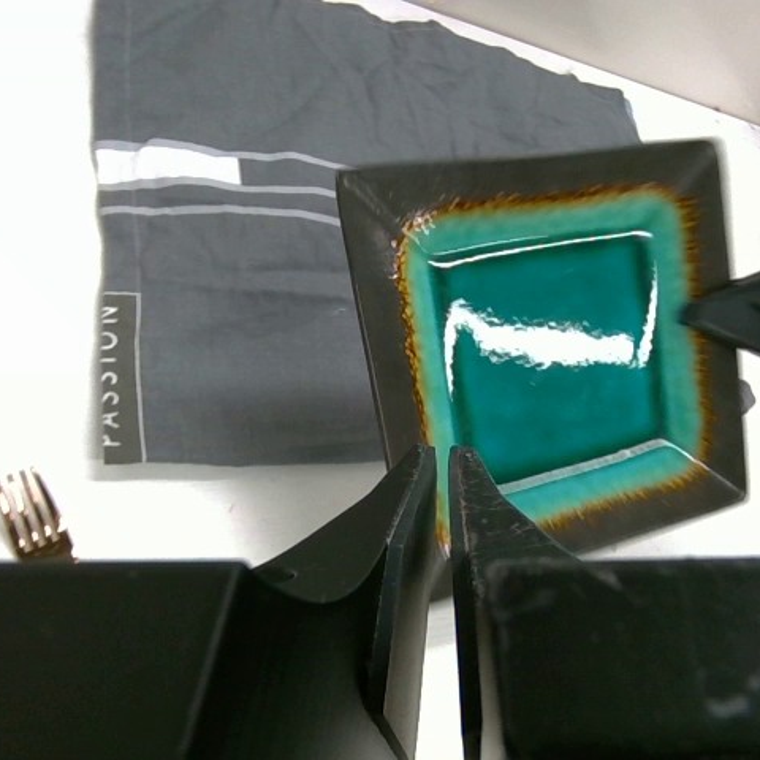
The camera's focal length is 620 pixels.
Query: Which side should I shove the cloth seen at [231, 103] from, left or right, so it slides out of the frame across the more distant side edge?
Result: left
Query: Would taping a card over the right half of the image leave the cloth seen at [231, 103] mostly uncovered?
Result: yes
